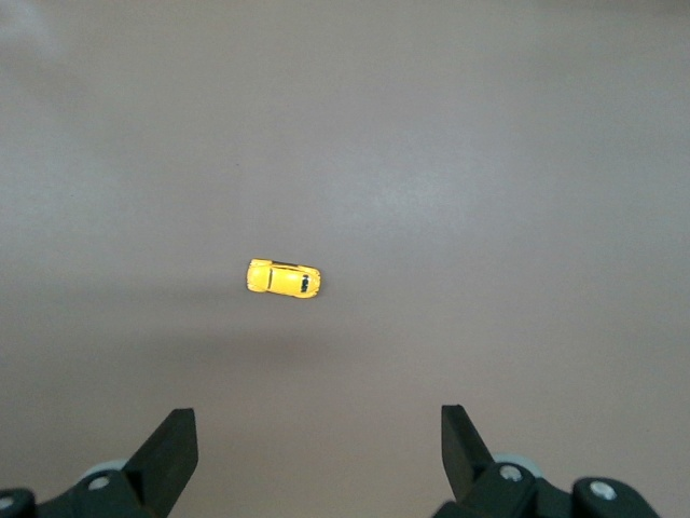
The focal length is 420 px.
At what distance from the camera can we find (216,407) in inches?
24.86

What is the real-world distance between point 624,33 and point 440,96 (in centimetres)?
28.5

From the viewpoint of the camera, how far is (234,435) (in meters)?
0.634

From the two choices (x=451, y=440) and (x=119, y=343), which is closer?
(x=451, y=440)

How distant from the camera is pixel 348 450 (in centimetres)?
63.9

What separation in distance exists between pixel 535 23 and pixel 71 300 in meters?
0.797

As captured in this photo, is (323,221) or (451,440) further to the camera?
(323,221)

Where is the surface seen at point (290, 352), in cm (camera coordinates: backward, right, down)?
(-62.9, -8.6, 13.8)

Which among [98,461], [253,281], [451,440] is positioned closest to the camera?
[451,440]

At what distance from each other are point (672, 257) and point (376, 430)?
521mm

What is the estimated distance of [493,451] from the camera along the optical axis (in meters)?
0.643

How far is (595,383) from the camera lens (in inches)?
25.15

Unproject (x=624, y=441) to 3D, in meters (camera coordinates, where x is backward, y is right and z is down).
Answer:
(-0.646, 0.433, 0.283)

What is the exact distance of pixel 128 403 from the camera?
2.060 ft

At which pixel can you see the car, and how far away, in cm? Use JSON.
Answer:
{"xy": [283, 281], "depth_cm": 58.5}

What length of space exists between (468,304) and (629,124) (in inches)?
14.09

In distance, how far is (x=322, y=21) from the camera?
0.598 m

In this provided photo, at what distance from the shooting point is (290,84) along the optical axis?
603 mm
